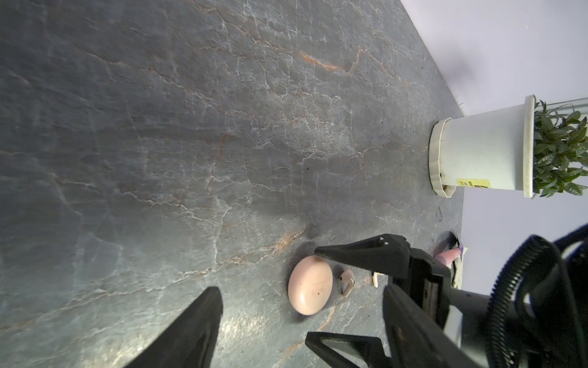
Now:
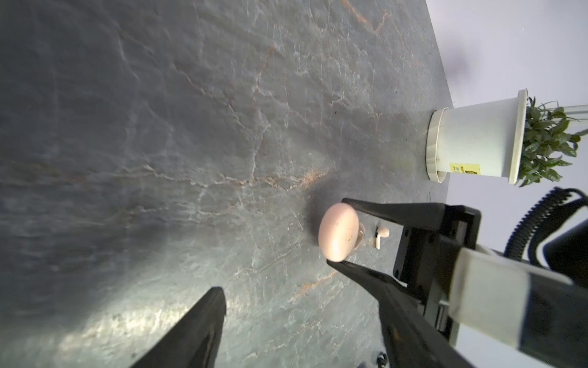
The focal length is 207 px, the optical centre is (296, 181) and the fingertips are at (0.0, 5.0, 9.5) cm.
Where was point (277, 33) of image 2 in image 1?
[229, 118]
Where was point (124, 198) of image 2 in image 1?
[77, 326]
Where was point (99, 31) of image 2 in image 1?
[37, 187]
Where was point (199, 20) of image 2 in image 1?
[141, 139]
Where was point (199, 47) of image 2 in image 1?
[143, 163]
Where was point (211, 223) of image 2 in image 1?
[172, 321]
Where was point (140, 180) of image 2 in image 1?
[92, 304]
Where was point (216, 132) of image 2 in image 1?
[169, 234]
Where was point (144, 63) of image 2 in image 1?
[86, 199]
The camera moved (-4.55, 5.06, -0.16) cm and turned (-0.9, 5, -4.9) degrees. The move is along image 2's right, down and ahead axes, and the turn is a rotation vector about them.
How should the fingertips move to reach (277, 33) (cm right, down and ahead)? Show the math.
Match in image 1: (229, 118)
Lens distortion: small
Without the rotation = (229, 118) rotated by (0.9, -5, 4.9) degrees = (214, 106)
Disparity in y = 106 - 33 = 73 px
Pixels from centre = 106 - 181 = -75 px
Depth = (focal length * move down - pixels from centre * move ahead) / disparity = (207 * 5.06 - (-75) * (-0.16)) / 73 = (1047.42 - 12) / 73 = 1035.42 / 73 = 14.2 cm
Right of the camera ~ -1.3 cm
Down from the camera ~ -9.5 cm
From the fingertips = (right, down, depth) - fingertips = (-1.3, -9.5, 14.2) - (0.0, 5.0, 9.5) = (-1.3, -14.5, 4.7) cm
If I closed now, would that point be between the fingertips? no
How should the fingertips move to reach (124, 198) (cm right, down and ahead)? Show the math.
Match in image 1: (77, 326)
Lens distortion: small
Without the rotation = (77, 326) rotated by (0.9, -5, 4.9) degrees = (24, 315)
Disparity in y = 315 - 198 = 117 px
Pixels from centre = 315 - 181 = 134 px
Depth = (focal length * move down - pixels from centre * move ahead) / disparity = (207 * 5.06 - 134 * (-0.16)) / 117 = (1047.42 - (-21.44)) / 117 = 1068.86 / 117 = 9.1 cm
Right of the camera = (x - centre x) * depth / focal length = (124 - 296) * 9.1 / 207 = -7.6 cm
Down from the camera = (y - centre y) * depth / focal length = (198 - 181) * 9.1 / 207 = 0.7 cm
From the fingertips = (right, down, depth) - fingertips = (-7.6, 0.7, 9.1) - (0.0, 5.0, 9.5) = (-7.6, -4.3, -0.4) cm
If I closed now, would that point be between the fingertips? no
